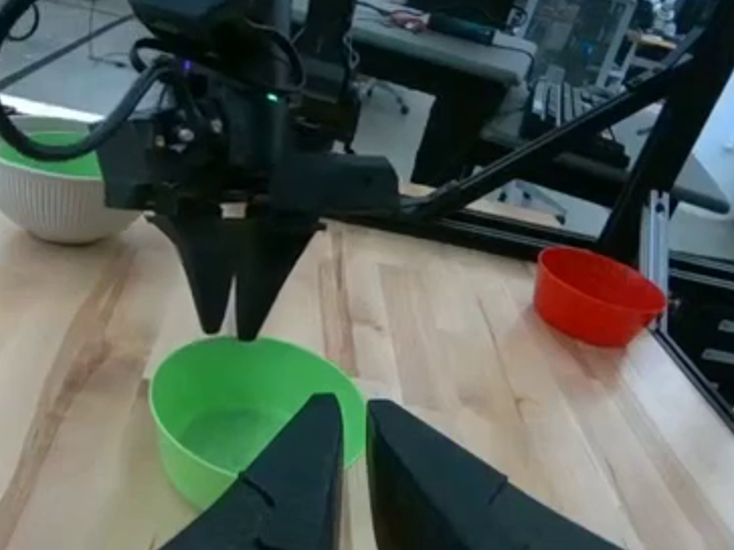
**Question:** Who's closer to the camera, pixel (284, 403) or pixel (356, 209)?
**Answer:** pixel (356, 209)

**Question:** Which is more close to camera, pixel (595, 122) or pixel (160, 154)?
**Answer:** pixel (160, 154)

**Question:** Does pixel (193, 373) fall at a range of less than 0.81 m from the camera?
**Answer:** yep

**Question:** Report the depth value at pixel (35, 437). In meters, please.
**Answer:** ~0.330 m

